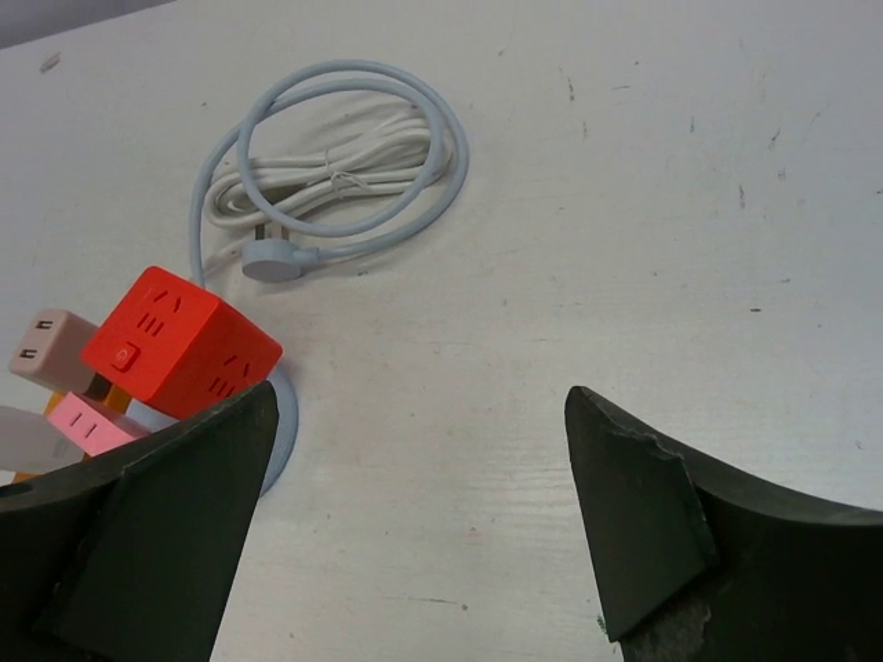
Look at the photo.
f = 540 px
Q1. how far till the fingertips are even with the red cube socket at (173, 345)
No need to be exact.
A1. 7 centimetres.

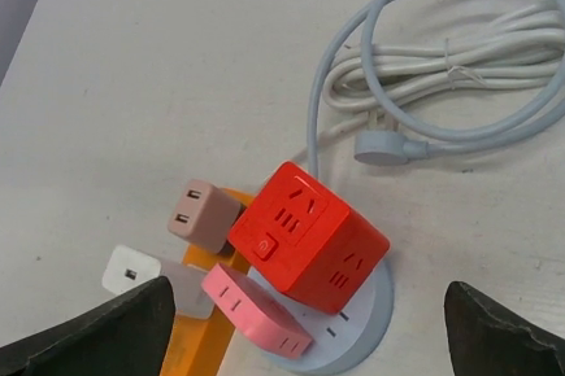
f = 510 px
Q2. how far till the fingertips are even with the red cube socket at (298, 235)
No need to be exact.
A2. 9 centimetres.

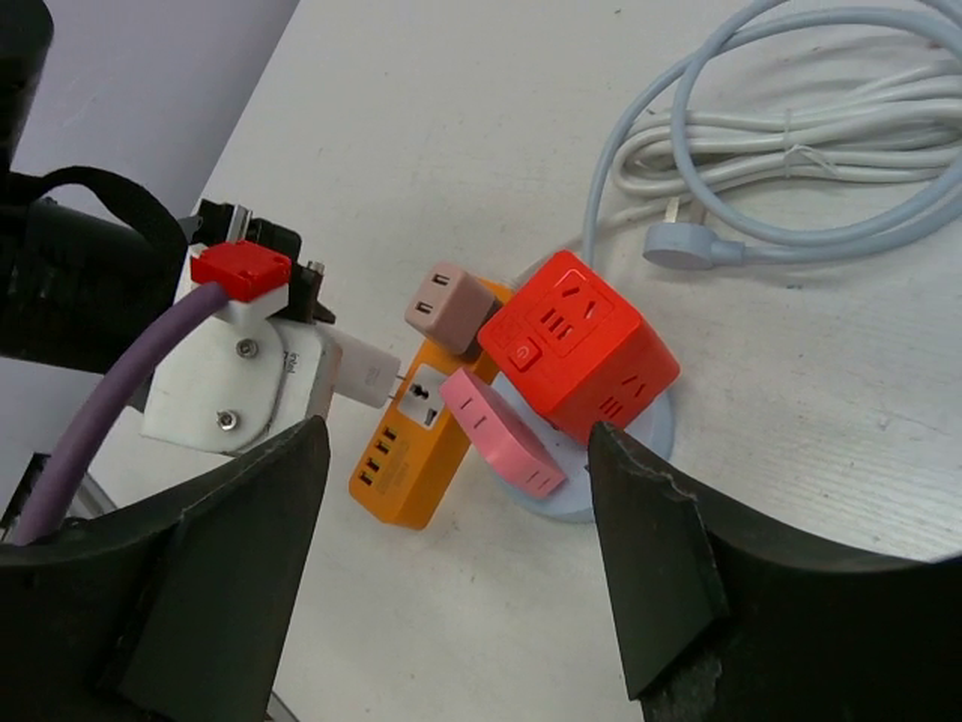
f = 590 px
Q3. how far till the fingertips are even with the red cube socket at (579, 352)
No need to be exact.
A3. 8 centimetres.

